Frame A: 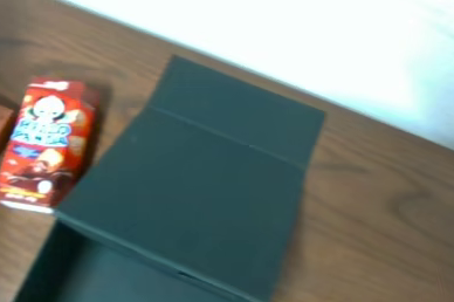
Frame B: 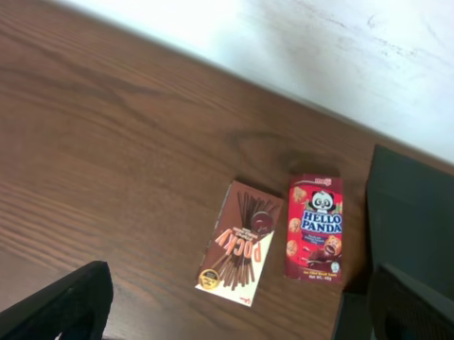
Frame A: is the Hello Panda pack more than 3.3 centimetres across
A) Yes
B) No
A) Yes
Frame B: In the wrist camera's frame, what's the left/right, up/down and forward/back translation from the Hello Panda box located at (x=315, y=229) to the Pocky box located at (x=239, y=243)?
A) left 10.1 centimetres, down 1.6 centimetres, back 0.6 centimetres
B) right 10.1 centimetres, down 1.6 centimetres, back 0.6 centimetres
A) left 10.1 centimetres, down 1.6 centimetres, back 0.6 centimetres
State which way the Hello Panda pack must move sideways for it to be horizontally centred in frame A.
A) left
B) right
B) right
